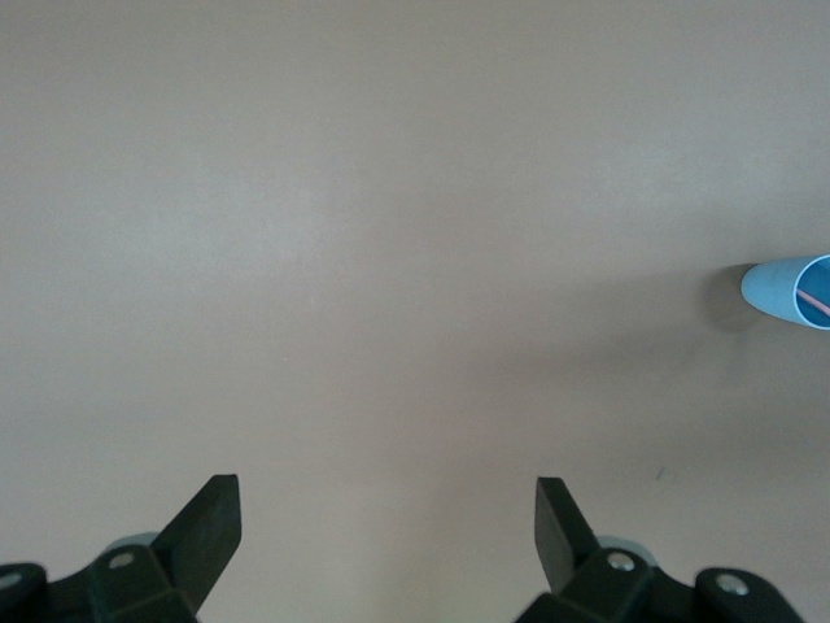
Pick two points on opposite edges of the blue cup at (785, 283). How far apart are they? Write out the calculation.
Actual size ≈ 6.7 cm
Endpoints: (785, 258), (785, 319)
Size in pixels = 319 − 258 = 61 px
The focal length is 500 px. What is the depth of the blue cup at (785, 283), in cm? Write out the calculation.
Depth = focal length × actual size ÷ size in pixels = 500 × 6.7 ÷ 61 = 54.9 cm
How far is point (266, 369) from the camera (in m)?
0.620
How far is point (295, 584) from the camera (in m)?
0.656
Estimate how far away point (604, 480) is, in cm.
64.2
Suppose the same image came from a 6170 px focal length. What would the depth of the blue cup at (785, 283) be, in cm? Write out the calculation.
Depth = focal length × actual size ÷ size in pixels = 6170 × 6.7 ÷ 61 = 677.7 cm
